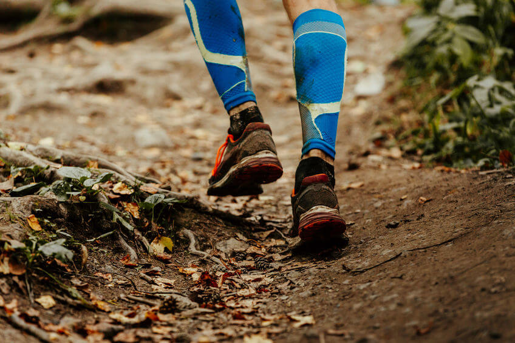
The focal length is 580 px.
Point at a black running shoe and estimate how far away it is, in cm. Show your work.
Location: (316, 202)
Endpoints: (311, 157), (319, 240)
Span in pixels = √((319 − 311)² + (240 − 157)²) = 83 px
Real span ≈ 16.5 cm
Depth = focal length × real span / span in pixels = 580 × 16.5 / 83 = 115.3 cm
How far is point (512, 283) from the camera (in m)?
0.844
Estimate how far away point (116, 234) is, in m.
1.145
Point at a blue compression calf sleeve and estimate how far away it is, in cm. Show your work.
Location: (319, 76)
Endpoints: (319, 9), (320, 149)
Span in pixels = √((320 − 319)² + (149 − 9)²) = 140 px
Real span ≈ 29.0 cm
Depth = focal length × real span / span in pixels = 580 × 29.0 / 140 = 120.1 cm
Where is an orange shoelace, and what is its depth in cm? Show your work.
Location: (221, 153)
Endpoints: (211, 174), (230, 135)
Span in pixels = √((230 − 211)² + (174 − 135)²) = 43 px
Real span ≈ 9.9 cm
Depth = focal length × real span / span in pixels = 580 × 9.9 / 43 = 133.5 cm
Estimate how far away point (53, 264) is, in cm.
98.8
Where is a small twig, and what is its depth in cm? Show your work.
Location: (408, 251)
Endpoints: (350, 271), (470, 231)
Span in pixels = √((470 − 350)² + (271 − 231)²) = 126 px
Real span ≈ 22.6 cm
Depth = focal length × real span / span in pixels = 580 × 22.6 / 126 = 104.0 cm
